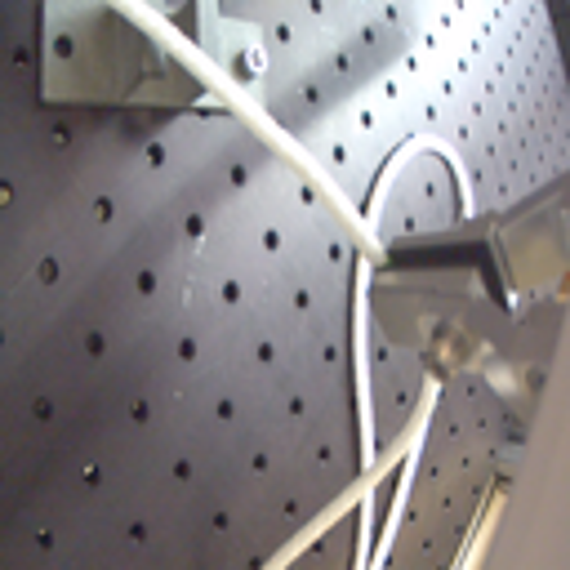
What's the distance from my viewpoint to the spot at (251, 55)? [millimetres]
173 mm
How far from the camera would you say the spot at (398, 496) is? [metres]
0.24 m
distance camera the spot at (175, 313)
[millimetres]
166 mm
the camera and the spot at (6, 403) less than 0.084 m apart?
No
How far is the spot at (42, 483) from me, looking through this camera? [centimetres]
14 cm
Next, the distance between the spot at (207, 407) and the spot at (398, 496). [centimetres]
12 cm
